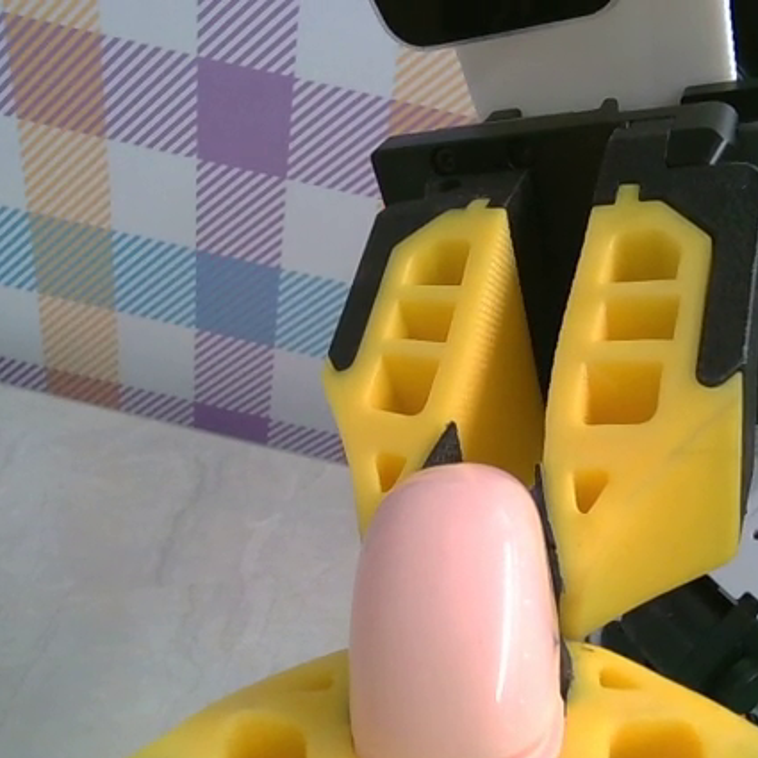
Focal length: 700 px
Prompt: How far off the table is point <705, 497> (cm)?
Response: 36.3 centimeters

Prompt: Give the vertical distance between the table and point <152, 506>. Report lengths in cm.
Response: 0.0 centimeters

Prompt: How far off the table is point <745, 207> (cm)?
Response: 39.5 centimeters

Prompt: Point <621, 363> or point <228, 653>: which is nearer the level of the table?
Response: Point <228, 653>

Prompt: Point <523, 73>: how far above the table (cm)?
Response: 40.3 centimeters

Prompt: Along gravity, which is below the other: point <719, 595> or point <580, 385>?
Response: Point <719, 595>

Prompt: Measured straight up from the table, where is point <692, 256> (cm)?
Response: 38.8 centimeters

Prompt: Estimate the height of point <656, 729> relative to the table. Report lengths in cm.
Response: 35.5 centimeters

